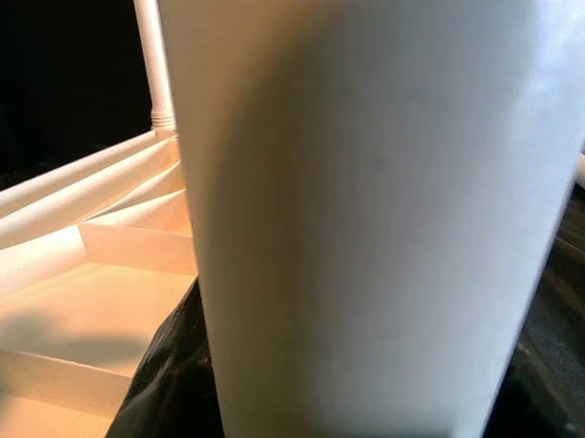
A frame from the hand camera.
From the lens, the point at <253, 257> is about 5.4 cm away.
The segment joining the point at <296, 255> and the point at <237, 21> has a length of 3.1 cm.
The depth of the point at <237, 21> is 4.4 cm.
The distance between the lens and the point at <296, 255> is 5.2 cm.
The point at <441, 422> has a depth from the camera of 5.5 cm.
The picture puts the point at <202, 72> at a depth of 4.8 cm.
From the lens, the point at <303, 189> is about 4.9 cm away.
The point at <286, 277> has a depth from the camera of 5.3 cm.
